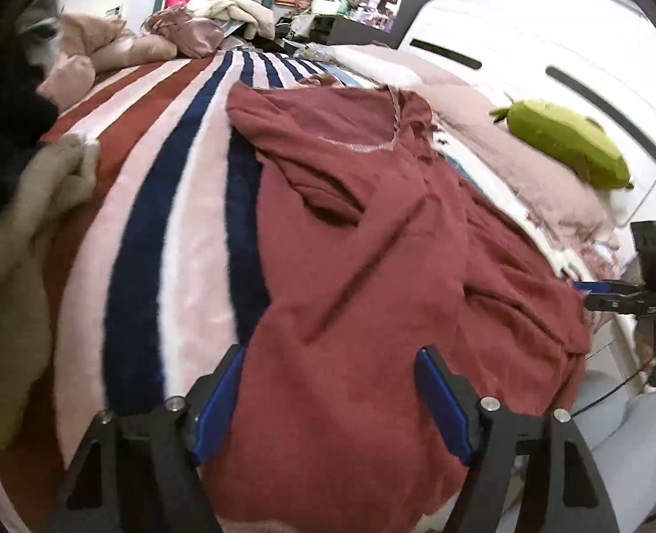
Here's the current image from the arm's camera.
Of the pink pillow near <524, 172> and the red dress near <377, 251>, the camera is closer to the red dress.
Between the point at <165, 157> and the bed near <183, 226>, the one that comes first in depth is the bed near <183, 226>.
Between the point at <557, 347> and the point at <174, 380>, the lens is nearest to the point at <174, 380>.
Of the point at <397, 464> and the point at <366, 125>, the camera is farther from the point at <366, 125>.
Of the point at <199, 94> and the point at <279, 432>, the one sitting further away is the point at <199, 94>.
